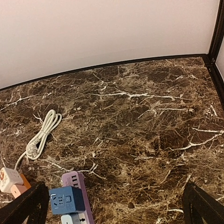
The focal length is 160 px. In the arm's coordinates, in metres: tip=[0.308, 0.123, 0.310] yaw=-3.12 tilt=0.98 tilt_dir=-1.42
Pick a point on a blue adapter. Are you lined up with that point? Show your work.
Blue adapter: at (66, 200)
Going straight down, the gripper lands at: (141, 195)
Offset right in the picture ≈ -0.149 m
Offset up in the picture ≈ -0.016 m
Picture right, in the arm's axes = (cos(yaw), sin(yaw)) = (cos(-3.12), sin(-3.12)) = (-1.000, -0.022)
Picture up, in the arm's axes = (-sin(yaw), cos(yaw)) = (0.022, -1.000)
Move = offset right * picture right + offset up * picture up = -0.149 * (-1.000, -0.022) + (-0.016) * (0.022, -1.000) = (0.149, 0.019) m
New position = tip + move = (0.308, 0.123) + (0.149, 0.019) = (0.457, 0.142) m
Distance to move = sqrt(0.149^2 + 0.019^2) = 0.150 m
Lined up (within 0.02 m)? 0.150 >= 0.02, so no
